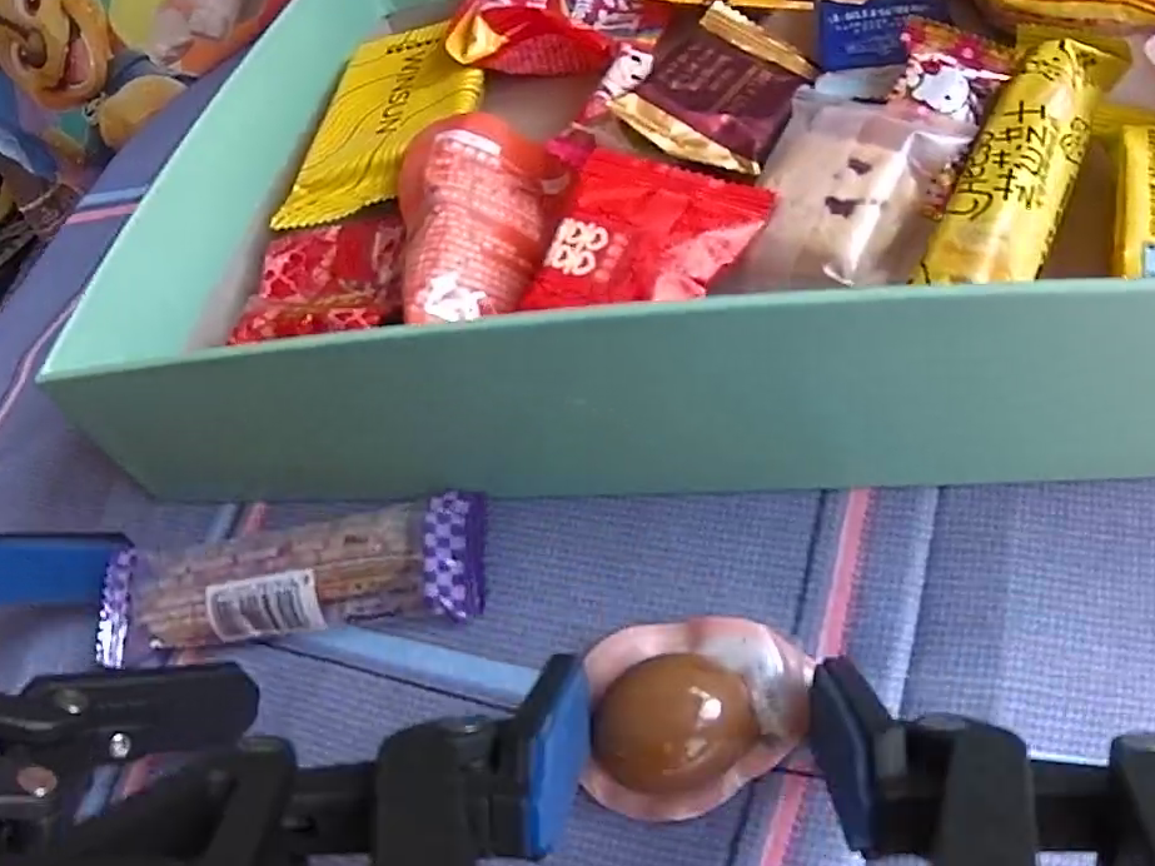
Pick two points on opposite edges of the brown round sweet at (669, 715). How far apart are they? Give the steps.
Physical size ≈ 2.1 cm
Endpoints: (656, 656), (687, 790)
Apparent size = √((687 - 656)² + (790 - 656)²) = 138 px
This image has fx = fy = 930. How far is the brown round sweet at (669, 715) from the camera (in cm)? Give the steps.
Distance = focal length × physical size / apparent size = 930 × 2.1 / 138 = 14.2 cm
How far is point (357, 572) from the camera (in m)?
0.20
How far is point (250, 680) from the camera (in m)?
0.18
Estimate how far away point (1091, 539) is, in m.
0.18
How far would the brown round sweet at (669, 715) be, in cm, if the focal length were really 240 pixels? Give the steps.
Distance = focal length × physical size / apparent size = 240 × 2.1 / 138 = 3.7 cm
